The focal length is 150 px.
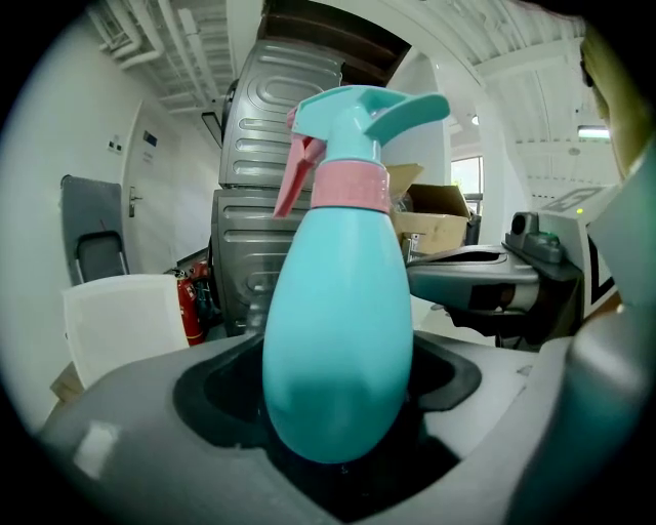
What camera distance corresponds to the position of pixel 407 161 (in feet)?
3.634

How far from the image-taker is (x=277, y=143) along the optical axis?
0.509 m

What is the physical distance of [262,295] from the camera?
0.603 m

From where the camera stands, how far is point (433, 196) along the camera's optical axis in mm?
668

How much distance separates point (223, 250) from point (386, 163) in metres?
1.562

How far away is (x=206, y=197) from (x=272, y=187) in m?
3.136

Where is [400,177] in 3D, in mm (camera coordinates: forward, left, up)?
(516, -261, 310)

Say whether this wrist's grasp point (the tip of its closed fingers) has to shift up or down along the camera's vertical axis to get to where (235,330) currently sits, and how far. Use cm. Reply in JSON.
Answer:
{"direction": "down", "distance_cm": 28.1}

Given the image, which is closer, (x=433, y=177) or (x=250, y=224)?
(x=250, y=224)

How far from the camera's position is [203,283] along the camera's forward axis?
2.898 ft

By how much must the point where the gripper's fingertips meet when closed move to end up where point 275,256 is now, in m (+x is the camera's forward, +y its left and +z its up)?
(0.517, 0.242, 0.067)

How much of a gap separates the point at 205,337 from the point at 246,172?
3.341 ft

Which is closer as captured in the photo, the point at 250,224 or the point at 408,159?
the point at 250,224

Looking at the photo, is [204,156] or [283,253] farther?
[204,156]

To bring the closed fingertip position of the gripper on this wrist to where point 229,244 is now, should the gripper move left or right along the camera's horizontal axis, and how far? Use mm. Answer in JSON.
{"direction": "left", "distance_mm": 409}

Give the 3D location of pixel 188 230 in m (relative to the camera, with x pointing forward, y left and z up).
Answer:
(2.068, 2.439, 0.512)

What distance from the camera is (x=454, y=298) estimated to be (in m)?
0.088

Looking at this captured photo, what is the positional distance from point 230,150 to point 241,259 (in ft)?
1.424

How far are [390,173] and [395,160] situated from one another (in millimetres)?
922

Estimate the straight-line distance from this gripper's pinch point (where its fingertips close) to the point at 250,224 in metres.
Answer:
0.586

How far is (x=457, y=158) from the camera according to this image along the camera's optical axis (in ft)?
15.776

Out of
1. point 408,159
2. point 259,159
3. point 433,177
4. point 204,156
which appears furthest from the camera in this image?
point 204,156

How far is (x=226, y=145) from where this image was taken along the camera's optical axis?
438 millimetres

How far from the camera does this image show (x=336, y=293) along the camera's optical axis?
7.0 centimetres

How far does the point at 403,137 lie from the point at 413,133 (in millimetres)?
119

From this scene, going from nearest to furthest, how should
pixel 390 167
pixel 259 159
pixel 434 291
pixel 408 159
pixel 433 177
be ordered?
1. pixel 434 291
2. pixel 259 159
3. pixel 390 167
4. pixel 433 177
5. pixel 408 159

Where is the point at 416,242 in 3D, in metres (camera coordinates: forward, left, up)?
(0.484, -0.290, 0.060)
